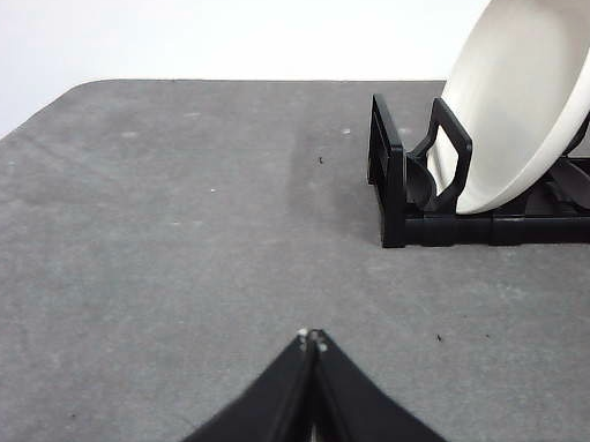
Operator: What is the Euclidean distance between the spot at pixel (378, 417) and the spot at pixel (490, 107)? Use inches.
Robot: 15.4 inches
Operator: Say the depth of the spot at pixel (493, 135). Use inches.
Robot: 16.2 inches
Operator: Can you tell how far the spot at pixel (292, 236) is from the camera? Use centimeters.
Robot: 40.2 centimeters
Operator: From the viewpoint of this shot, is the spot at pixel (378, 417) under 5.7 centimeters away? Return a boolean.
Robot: False
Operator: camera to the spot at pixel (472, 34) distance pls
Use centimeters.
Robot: 44.8 centimeters
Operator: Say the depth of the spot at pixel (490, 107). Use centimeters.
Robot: 42.7 centimeters
